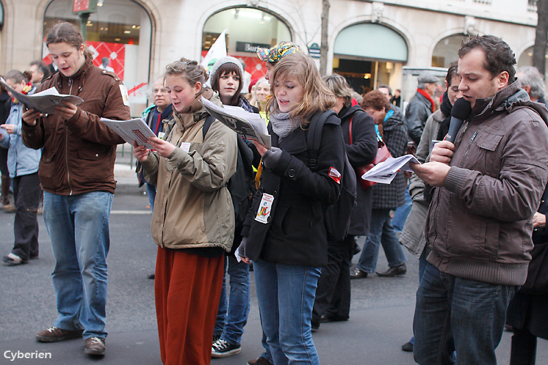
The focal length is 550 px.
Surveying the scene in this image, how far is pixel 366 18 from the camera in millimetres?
19578

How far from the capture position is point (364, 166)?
4.75m

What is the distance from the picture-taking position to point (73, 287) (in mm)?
3998

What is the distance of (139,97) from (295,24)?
19.1 ft

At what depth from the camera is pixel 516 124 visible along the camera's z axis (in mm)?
2369

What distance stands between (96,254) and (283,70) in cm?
194

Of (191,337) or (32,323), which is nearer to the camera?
(191,337)

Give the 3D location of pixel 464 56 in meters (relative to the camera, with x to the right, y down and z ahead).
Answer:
(0.86, -0.57, 2.50)

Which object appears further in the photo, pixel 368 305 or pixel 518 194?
pixel 368 305

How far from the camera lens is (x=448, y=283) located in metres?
2.60

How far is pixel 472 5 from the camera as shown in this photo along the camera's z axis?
21094 millimetres

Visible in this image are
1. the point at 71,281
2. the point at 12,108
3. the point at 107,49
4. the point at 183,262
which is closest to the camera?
the point at 183,262

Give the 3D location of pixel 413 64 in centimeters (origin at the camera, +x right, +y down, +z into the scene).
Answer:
(511, -434, 2030)

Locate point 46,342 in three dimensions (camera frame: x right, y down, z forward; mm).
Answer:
(-1627, 1143, 3969)

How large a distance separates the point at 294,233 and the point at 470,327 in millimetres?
924

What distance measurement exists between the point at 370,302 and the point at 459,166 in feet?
10.4

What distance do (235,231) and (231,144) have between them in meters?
0.72

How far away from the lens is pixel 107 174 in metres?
3.89

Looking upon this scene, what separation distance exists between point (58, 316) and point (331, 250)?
88.3 inches

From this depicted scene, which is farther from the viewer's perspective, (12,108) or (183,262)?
(12,108)

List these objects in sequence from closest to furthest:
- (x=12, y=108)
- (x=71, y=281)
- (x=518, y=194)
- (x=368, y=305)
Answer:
(x=518, y=194) → (x=71, y=281) → (x=368, y=305) → (x=12, y=108)

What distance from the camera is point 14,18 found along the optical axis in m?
14.8

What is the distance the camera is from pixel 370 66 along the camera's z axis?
2042 cm
